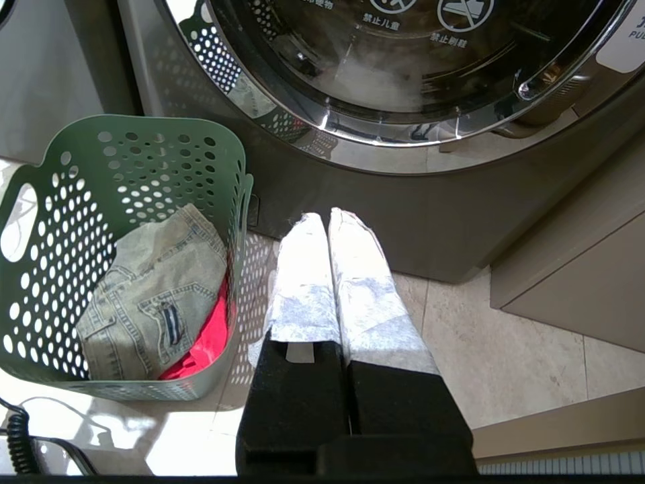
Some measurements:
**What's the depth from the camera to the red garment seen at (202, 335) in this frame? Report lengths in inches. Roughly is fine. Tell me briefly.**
27 inches from the camera.

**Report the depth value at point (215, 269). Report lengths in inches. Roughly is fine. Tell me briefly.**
28 inches from the camera.

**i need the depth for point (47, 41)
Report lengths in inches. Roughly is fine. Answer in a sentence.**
That's 24 inches.

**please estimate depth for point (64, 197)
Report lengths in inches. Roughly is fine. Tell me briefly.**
24 inches.

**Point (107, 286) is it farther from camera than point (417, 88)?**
yes

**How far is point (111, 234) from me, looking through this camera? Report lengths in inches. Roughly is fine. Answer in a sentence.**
It's roughly 30 inches from the lens.

